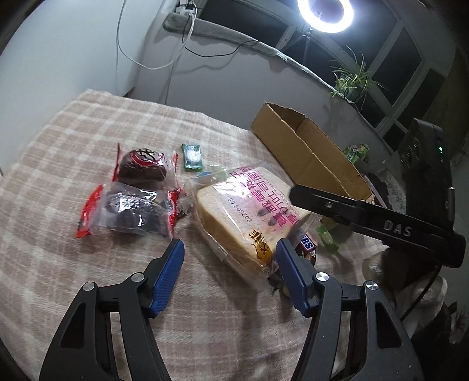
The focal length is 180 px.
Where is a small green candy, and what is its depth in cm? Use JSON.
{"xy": [192, 157], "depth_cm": 21.5}
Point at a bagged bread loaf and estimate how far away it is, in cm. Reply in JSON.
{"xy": [249, 211], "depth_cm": 13.6}
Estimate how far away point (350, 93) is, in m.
0.622
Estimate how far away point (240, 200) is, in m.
0.143
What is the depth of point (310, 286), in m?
0.069
